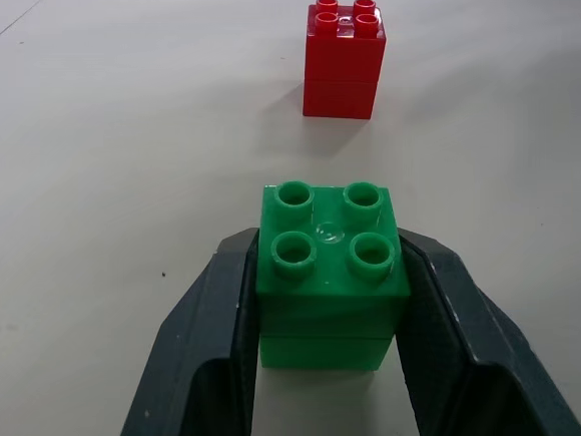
Compute the depth of point column 344, row 123 in camera coordinates. Tell me briefly.
Point column 344, row 123 sits about 186 mm away.
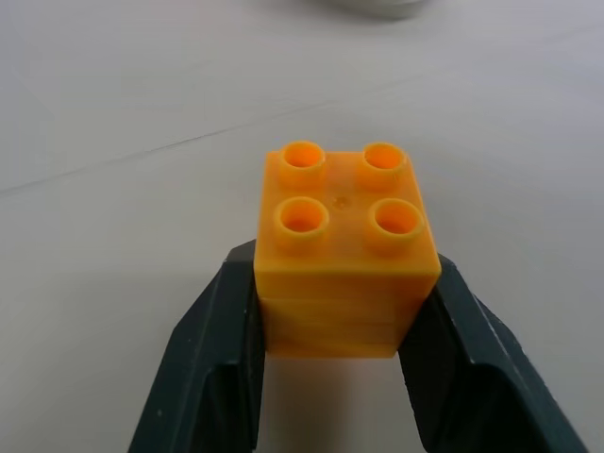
Compute the depth of point column 333, row 338 in camera coordinates. Tell me briefly.
Point column 333, row 338 sits about 78 mm away.
